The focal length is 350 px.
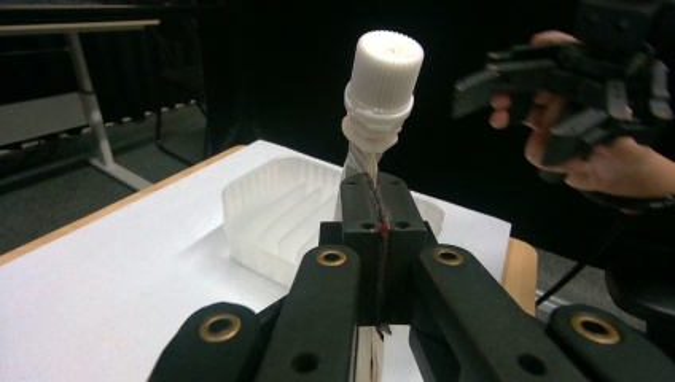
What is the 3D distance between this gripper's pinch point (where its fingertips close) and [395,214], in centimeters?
3.3

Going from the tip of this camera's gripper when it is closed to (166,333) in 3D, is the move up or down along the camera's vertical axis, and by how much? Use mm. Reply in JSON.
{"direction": "down", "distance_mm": 130}

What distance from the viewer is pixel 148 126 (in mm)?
2179

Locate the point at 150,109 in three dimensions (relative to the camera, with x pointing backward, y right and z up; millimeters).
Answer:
(-2323, -1266, 557)

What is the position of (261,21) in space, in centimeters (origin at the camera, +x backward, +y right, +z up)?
(-123.8, -27.3, 61.2)

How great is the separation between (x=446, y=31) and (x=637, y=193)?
70.1 centimetres

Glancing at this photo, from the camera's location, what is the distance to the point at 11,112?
134.5cm

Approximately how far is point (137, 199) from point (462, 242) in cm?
48.1

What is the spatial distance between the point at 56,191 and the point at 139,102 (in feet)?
3.026

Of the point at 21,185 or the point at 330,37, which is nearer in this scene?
the point at 330,37

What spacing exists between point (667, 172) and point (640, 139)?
0.125 meters

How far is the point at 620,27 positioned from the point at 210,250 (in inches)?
17.44

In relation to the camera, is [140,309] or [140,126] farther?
[140,126]

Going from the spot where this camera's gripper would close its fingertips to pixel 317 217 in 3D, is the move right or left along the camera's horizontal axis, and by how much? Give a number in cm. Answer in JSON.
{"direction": "left", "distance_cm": 3.4}

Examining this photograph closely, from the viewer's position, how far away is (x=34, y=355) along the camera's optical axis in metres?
0.302

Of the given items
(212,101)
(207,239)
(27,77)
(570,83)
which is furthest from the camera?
(27,77)

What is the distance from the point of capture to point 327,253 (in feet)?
0.236

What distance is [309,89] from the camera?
4.083 ft

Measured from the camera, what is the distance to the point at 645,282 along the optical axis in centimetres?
36.6

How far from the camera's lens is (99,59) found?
1.960 m

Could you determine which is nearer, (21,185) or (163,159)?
(21,185)

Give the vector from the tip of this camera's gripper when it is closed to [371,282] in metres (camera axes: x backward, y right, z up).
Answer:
(0.036, -0.002, -0.013)

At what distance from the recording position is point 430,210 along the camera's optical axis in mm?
404

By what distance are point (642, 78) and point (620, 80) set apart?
15 millimetres

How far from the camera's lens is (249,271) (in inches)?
16.10

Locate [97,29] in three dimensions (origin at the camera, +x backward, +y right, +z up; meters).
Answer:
(-1.064, -0.744, 0.503)

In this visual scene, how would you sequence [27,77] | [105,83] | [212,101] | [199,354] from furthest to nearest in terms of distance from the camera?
1. [105,83]
2. [27,77]
3. [212,101]
4. [199,354]
